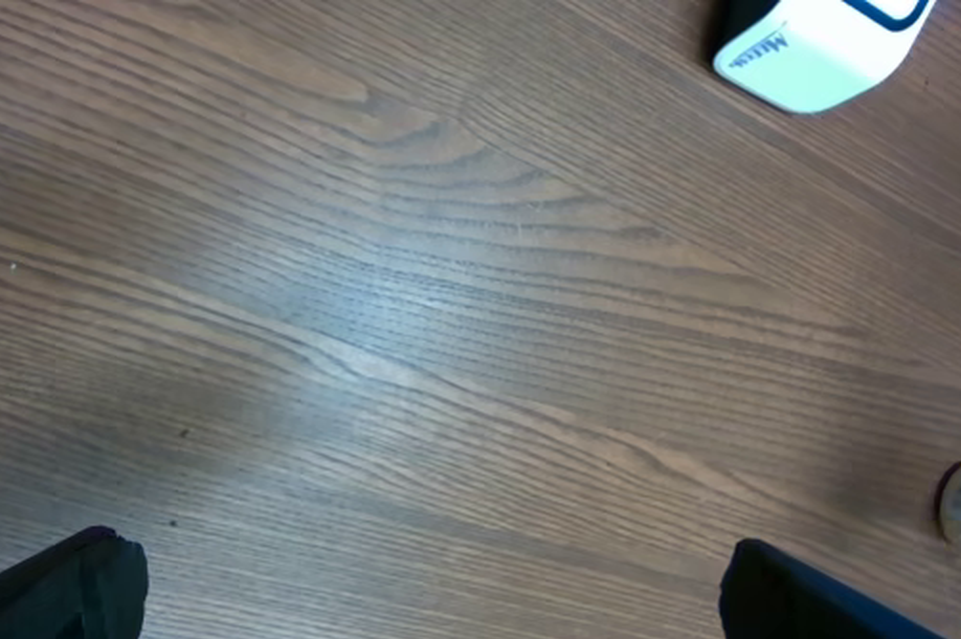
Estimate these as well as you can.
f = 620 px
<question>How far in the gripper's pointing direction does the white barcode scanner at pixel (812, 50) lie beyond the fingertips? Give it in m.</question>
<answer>0.296 m</answer>
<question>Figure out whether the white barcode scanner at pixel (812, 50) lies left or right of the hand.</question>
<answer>right</answer>
